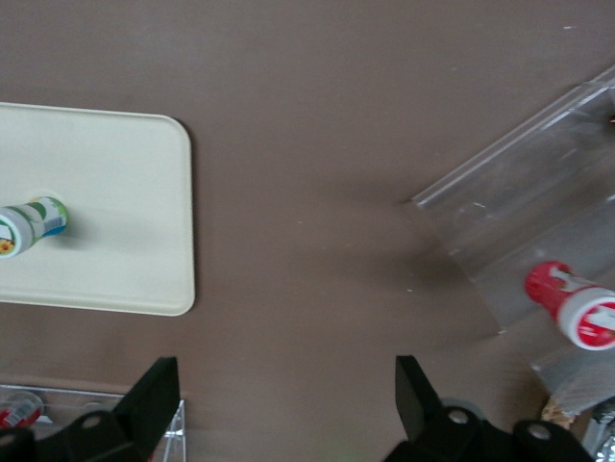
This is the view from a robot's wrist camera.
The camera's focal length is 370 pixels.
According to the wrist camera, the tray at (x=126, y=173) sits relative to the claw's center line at 85 millimetres up.
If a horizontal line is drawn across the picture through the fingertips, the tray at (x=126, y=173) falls above it.
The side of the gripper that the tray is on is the left.
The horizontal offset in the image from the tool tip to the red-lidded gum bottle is 237 millimetres right.
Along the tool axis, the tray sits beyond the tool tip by 316 millimetres.
